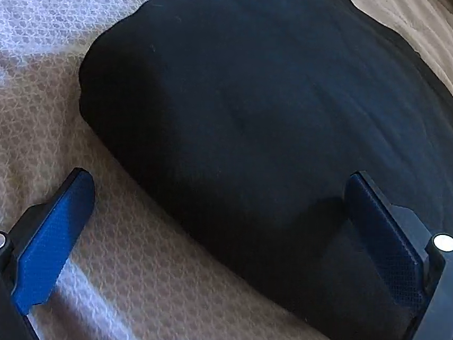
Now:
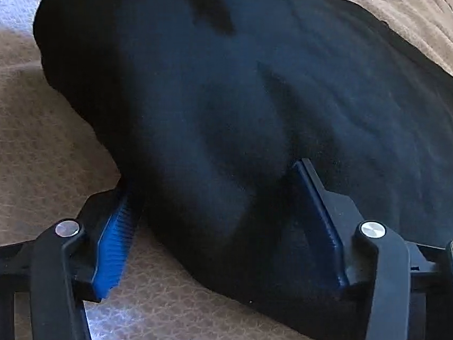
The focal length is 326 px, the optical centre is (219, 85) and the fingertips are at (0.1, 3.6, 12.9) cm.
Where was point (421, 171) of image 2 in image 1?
[443, 205]
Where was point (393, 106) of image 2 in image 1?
[425, 140]
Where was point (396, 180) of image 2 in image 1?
[423, 210]
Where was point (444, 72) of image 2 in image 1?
out of view
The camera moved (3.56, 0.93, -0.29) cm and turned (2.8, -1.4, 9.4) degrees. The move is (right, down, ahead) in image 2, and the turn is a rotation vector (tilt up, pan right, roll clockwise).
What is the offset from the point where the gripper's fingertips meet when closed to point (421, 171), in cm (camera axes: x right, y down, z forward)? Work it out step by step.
In image 1: (443, 205)
Lens distortion: too large to triangulate
Estimated depth ≈ 13.8 cm
Right of the camera ≈ 10.3 cm
Down from the camera ≈ 4.4 cm
From the fingertips = (right, down, depth) − fingertips = (10.3, 4.4, 13.8) − (0.1, 3.6, 12.9) = (10.2, 0.8, 0.9) cm
Between the fingers? no
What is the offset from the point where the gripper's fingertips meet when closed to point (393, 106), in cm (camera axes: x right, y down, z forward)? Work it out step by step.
In image 1: (425, 140)
Lens distortion: too large to triangulate
Estimated depth ≈ 16.5 cm
Right of the camera ≈ 9.9 cm
Down from the camera ≈ 1.2 cm
From the fingertips = (right, down, depth) − fingertips = (9.9, 1.2, 16.5) − (0.1, 3.6, 12.9) = (9.8, -2.4, 3.6) cm
Between the fingers? no
